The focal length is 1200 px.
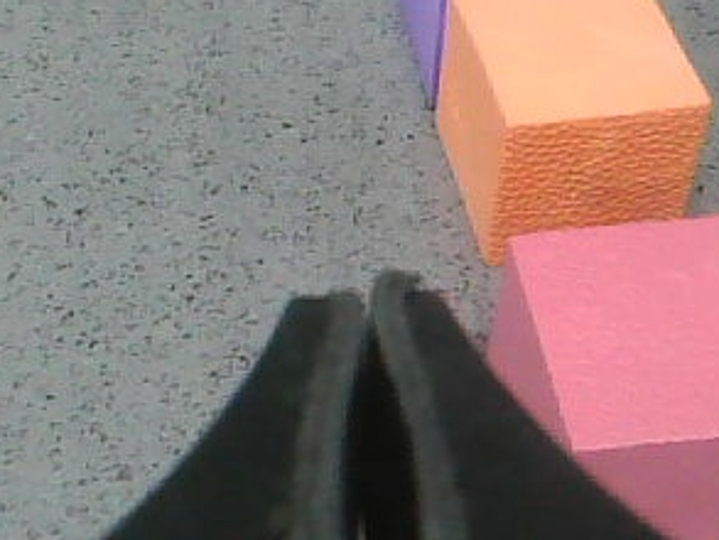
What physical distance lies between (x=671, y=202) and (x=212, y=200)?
5.46 inches

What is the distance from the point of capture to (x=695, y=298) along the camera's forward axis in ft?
0.918

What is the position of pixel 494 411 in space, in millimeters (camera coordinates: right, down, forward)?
(10, 10, 92)

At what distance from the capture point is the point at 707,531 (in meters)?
0.290

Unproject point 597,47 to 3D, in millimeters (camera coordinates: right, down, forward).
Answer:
(67, -62, 335)

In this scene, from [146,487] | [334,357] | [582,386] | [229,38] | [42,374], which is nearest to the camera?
[334,357]

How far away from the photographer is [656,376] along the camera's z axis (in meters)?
0.266

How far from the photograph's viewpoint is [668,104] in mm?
319

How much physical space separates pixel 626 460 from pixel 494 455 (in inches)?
7.20

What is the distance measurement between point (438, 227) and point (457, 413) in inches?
11.05

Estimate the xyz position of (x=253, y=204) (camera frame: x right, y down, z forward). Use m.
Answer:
(-0.033, -0.020, 0.375)

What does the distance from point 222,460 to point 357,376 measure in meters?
0.021

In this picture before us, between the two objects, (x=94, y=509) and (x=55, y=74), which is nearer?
(x=94, y=509)

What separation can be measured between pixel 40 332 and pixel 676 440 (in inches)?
7.00

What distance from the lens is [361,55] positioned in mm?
421

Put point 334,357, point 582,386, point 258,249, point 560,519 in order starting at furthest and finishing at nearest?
point 258,249 → point 582,386 → point 334,357 → point 560,519

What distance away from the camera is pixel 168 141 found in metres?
0.392

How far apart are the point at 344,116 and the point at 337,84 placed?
0.016 metres

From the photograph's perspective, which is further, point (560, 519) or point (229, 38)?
point (229, 38)

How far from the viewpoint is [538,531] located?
0.075 meters

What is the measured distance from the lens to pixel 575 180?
1.099 ft

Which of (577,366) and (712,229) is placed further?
(712,229)

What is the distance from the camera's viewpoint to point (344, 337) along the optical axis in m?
0.106
